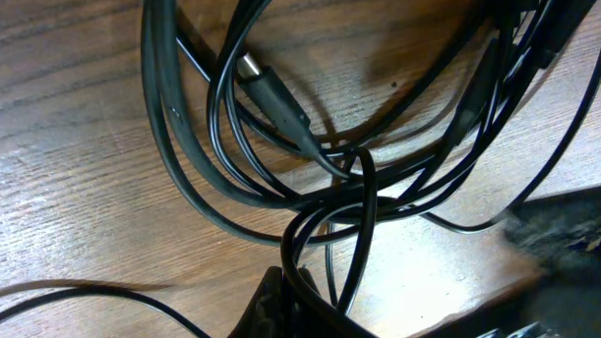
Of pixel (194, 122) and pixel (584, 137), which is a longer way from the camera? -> Pixel (584, 137).
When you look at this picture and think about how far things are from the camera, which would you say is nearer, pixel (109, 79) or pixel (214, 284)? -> Pixel (109, 79).
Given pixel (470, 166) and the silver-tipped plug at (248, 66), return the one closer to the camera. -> The silver-tipped plug at (248, 66).
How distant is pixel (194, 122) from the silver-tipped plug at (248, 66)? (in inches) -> 1.0 in.
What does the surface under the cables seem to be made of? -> Brown grained wood
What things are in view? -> A tangle of black cables with connectors, a wooden surface, and blurry dark gripper parts at the edge are in view.
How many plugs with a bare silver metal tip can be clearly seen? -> There is one plug with a bare silver metal tip.
